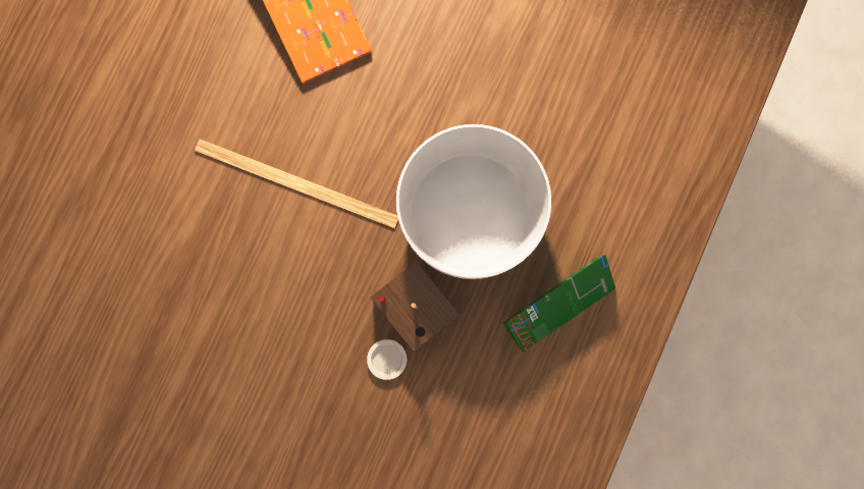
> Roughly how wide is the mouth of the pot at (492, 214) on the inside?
17.9 cm
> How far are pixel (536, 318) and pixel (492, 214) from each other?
15.1 cm
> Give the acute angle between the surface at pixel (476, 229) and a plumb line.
90°
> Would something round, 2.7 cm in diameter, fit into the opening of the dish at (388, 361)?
Yes
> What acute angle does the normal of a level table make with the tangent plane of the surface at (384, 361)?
90°
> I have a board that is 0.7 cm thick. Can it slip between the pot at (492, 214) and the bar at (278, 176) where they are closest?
Yes
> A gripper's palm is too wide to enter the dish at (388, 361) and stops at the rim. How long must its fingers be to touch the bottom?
0.7 cm
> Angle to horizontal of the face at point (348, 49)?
9°
